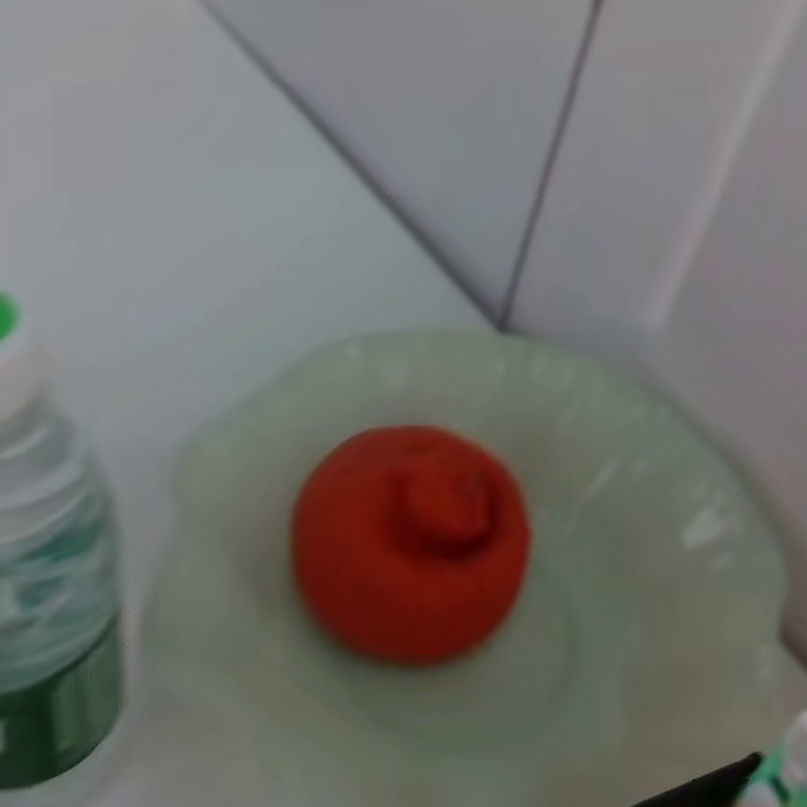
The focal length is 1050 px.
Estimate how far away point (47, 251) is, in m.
0.487
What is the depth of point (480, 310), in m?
0.541
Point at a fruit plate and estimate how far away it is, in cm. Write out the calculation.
Location: (672, 670)
Endpoints: (167, 568), (781, 568)
Size in pixels = 781 - 167 = 614 px
True size ≈ 21.8 cm
Depth = focal length · true size / size in pixels = 1050 · 21.8 / 614 = 37.3 cm
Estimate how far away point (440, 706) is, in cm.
36.9
